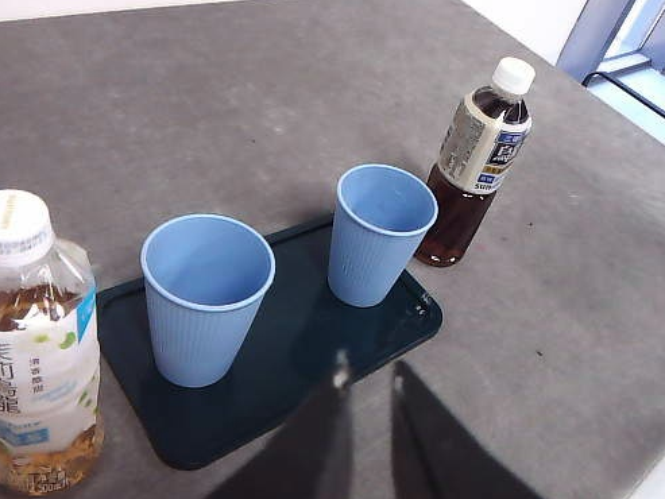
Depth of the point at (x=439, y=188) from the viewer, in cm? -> 57.1 centimeters
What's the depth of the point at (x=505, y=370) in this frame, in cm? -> 54.0 centimeters
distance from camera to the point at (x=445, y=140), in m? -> 0.554 meters
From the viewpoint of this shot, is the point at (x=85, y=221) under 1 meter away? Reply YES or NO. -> YES
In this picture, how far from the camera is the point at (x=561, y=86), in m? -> 0.975 meters
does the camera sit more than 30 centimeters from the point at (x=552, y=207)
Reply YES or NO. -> YES
